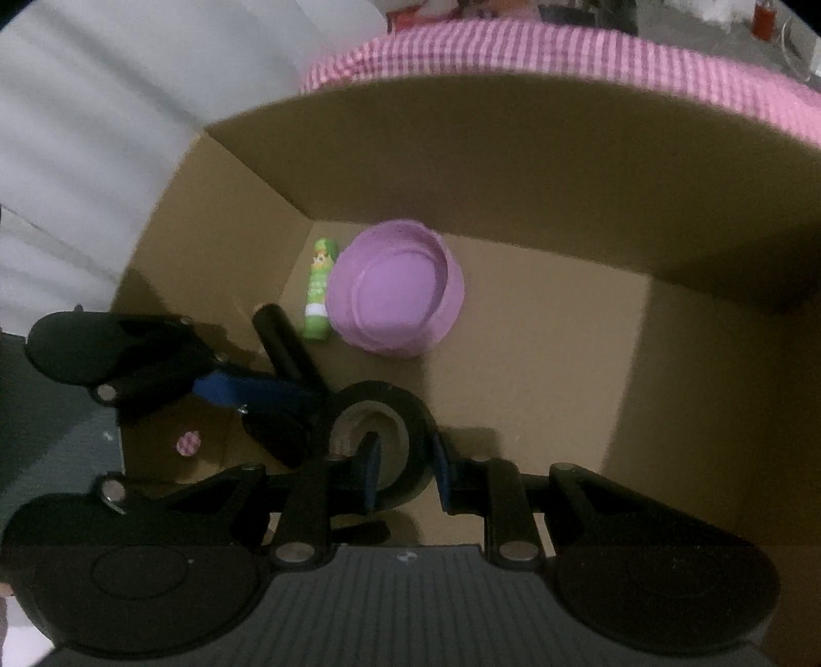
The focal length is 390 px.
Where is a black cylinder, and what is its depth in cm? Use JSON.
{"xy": [285, 340], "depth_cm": 21.7}
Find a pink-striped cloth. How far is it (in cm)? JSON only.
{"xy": [564, 46], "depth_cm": 17.7}
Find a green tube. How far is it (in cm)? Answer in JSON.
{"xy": [318, 285], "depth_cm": 21.6}
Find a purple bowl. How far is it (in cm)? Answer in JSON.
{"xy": [395, 295], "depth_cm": 19.5}
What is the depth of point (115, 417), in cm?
11.4
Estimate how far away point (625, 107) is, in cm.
7.4
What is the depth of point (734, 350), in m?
0.129
